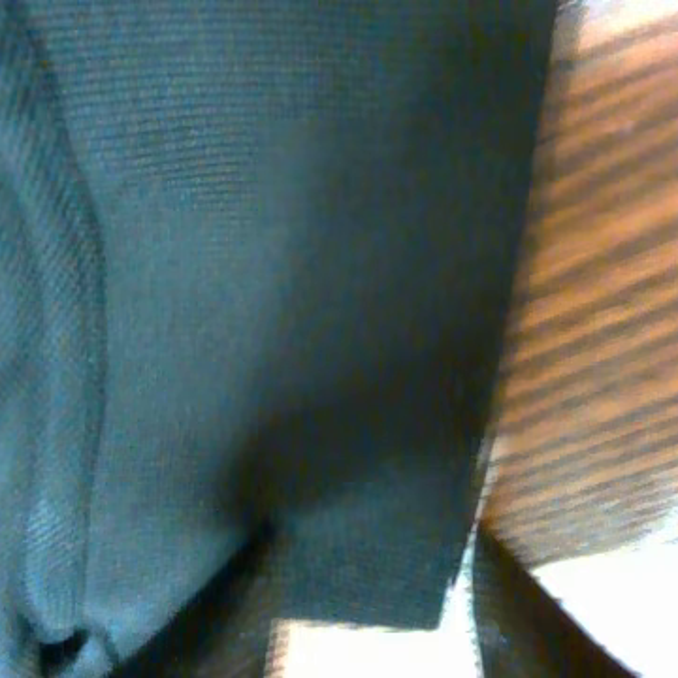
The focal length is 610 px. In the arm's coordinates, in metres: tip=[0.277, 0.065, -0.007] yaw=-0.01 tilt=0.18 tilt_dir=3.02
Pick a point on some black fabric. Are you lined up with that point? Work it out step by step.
Black fabric: at (149, 209)
Where the gripper would land: (371, 560)
Error right in the image ~ -0.028 m
Error up in the image ~ 0.054 m
Image right, in the arm's axes = (cos(yaw), sin(yaw)) = (cos(-0.01), sin(-0.01)) = (1.000, -0.010)
Image up, in the arm's axes = (-sin(yaw), cos(yaw)) = (0.010, 1.000)
Move = error right * image right + error up * image up = -0.028 * (1.000, -0.010) + 0.054 * (0.010, 1.000) = (-0.027, 0.054) m
New position = tip + move = (0.277, 0.065) + (-0.027, 0.054) = (0.250, 0.119) m
Length of the move = sqrt((-0.027)**2 + 0.054**2) = 0.060 m
Lined up (within 0.02 m)? 0.060 >= 0.02, so no
